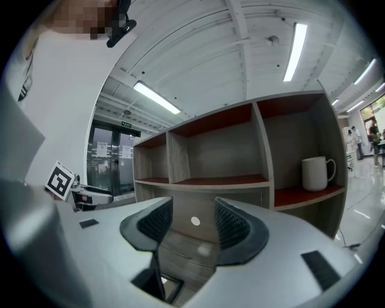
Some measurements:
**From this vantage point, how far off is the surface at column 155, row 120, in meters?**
~2.920m.

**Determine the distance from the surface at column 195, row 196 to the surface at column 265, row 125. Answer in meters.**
~0.426m.

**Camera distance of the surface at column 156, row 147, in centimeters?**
~57.3cm.

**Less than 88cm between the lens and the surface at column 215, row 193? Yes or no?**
Yes.

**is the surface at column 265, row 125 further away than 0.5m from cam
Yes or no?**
No.

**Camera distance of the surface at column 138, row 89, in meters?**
~1.210m.

